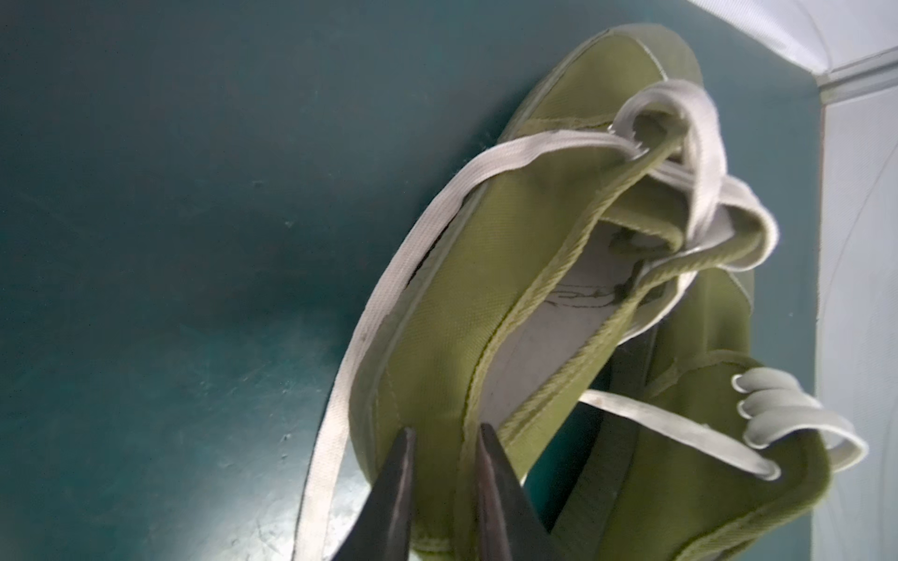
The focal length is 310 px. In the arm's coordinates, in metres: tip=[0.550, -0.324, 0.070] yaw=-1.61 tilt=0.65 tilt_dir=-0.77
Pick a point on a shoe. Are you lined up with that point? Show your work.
Shoe: at (568, 236)
Going straight down, the gripper lands at: (445, 449)
Offset right in the image: about 0.036 m
Offset up in the image: about 0.061 m
Image right, in the arm's axes = (cos(yaw), sin(yaw)) = (cos(-1.61), sin(-1.61)) = (-0.039, -0.999)
Image up, in the arm's axes = (-sin(yaw), cos(yaw)) = (0.999, -0.039)
Move = offset right * image right + offset up * image up = 0.036 * (-0.039, -0.999) + 0.061 * (0.999, -0.039) = (0.060, -0.038) m
Target = tip + move = (0.550, -0.324) + (0.060, -0.038) = (0.610, -0.362) m
Length of the move = sqrt(0.060^2 + (-0.038)^2) = 0.071 m
Lined up (within 0.02 m)? 0.071 >= 0.02, so no
